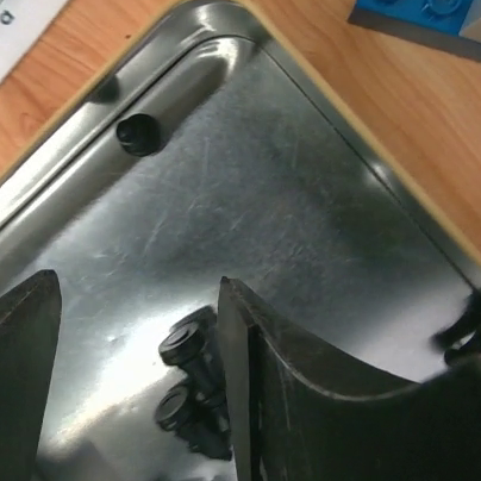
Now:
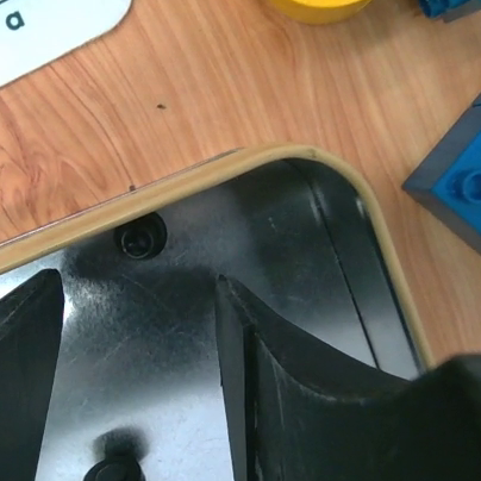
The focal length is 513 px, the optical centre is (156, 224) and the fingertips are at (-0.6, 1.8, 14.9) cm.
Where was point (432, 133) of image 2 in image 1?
out of view
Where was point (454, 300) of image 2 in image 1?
[435, 101]
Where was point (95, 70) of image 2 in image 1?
[73, 29]
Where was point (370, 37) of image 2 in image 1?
out of view
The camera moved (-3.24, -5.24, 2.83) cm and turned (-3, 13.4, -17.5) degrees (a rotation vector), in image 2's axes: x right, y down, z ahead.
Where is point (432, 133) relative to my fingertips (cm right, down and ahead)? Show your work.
Match in image 1: out of view, so can't triangulate
Depth ≈ 15.7 cm
Right of the camera = (x − centre x) × depth / focal length = (432 − 156) × 15.7 / 513 = 8.4 cm
Down from the camera = (y − centre y) × depth / focal length = (133 − 224) × 15.7 / 513 = -2.8 cm
From the fingertips = (right, down, depth) − fingertips = (8.4, -2.8, 15.7) − (-0.6, 1.8, 14.9) = (9.0, -4.6, 0.8) cm
Would the fingertips close on that exact spot? no
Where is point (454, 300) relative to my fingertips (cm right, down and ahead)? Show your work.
Match in image 1: (435, 101)
Lens distortion: small
With the camera's turn undone = (435, 101) rotated by (3, -13.4, 17.5) degrees = (323, 151)
Shift in y = 151 − 300 = -149 px
Pixels from centre = 151 − 224 = -73 px
Depth = (focal length × move down − pixels from centre × move ahead) / shift = (513 × (-5.24) − (-73) × 2.83) / (-149) = (-2688.12 − (-206.59)) / (-149) = -2481.53 / (-149) = 16.7 cm
Right of the camera = (x − centre x) × depth / focal length = (454 − 156) × 16.7 / 513 = 9.7 cm
Down from the camera = (y − centre y) × depth / focal length = (300 − 224) × 16.7 / 513 = 2.5 cm
From the fingertips = (right, down, depth) − fingertips = (9.7, 2.5, 16.7) − (-0.6, 1.8, 14.9) = (10.3, 0.7, 1.8) cm
Would the fingertips close on that exact spot? no
